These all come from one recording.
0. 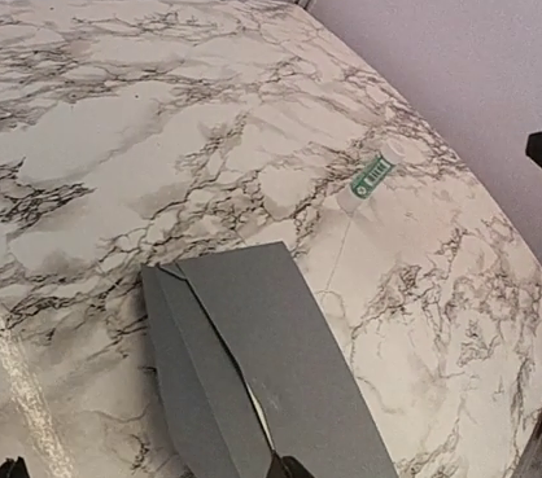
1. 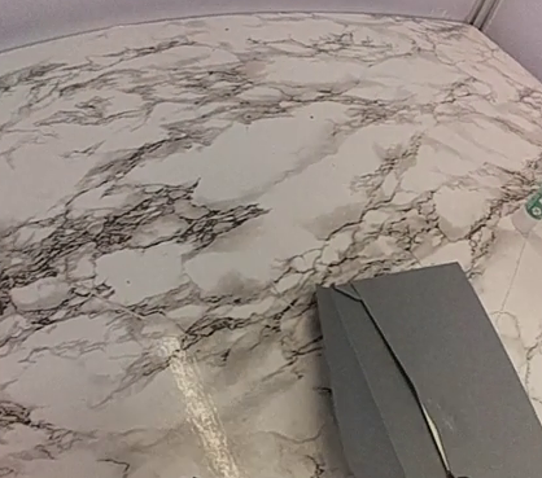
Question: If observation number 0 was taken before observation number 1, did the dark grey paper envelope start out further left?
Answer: Yes.

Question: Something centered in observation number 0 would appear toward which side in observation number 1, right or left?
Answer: Right.

